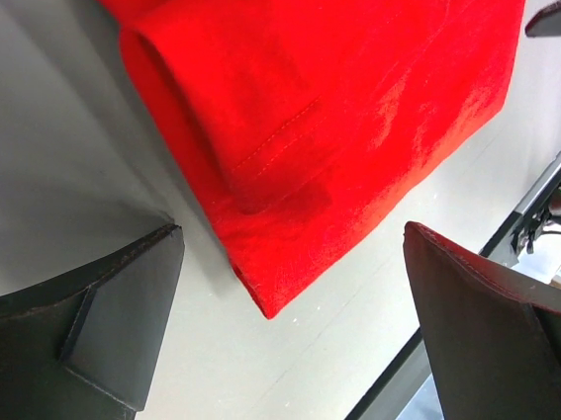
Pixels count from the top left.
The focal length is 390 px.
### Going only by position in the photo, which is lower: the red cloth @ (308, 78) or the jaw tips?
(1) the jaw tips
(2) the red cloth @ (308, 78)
1

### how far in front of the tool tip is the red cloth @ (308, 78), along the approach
13 mm

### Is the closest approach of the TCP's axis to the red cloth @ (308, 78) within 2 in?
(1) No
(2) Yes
1

